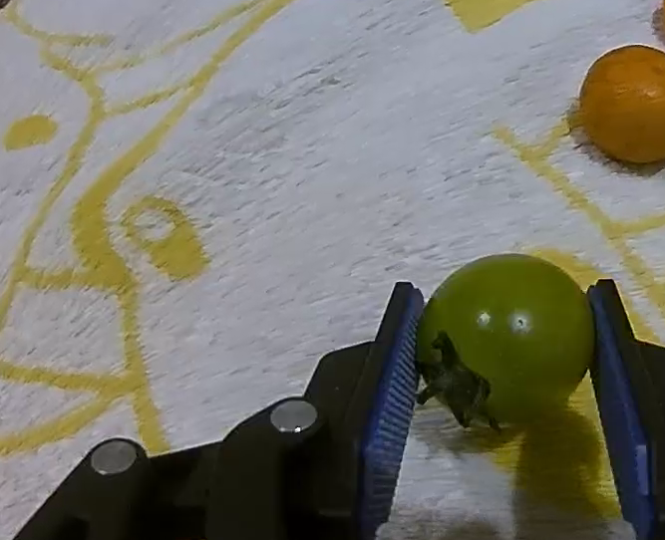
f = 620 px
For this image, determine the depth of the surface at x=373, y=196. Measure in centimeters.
17.7 cm

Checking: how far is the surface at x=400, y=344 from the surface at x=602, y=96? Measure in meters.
0.110 m

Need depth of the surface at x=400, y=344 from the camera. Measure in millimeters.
104 mm

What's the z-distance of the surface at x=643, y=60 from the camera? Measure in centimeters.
15.9 cm

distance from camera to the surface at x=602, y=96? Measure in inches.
6.4 in

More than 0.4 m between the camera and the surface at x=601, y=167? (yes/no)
no

